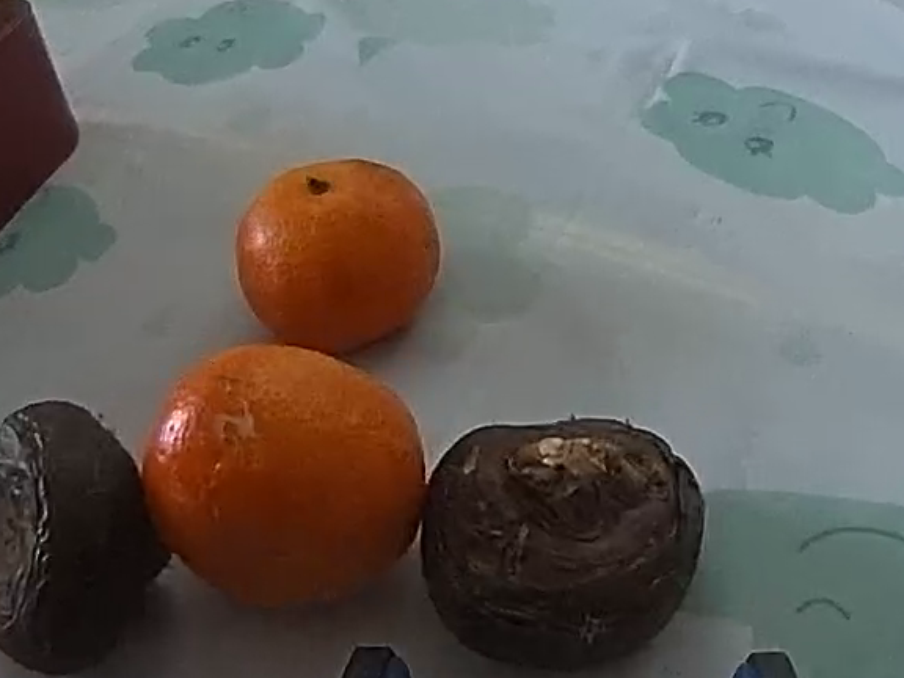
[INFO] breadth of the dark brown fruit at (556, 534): 4 centimetres
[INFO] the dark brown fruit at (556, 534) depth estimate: 13 centimetres
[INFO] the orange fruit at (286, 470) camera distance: 12 centimetres
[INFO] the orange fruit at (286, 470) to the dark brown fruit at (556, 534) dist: 4 centimetres
